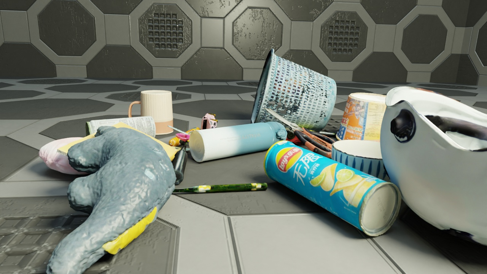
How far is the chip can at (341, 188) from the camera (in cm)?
50.3
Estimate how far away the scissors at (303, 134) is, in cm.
80.1
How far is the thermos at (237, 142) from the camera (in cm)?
74.0
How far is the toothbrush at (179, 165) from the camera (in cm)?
66.4
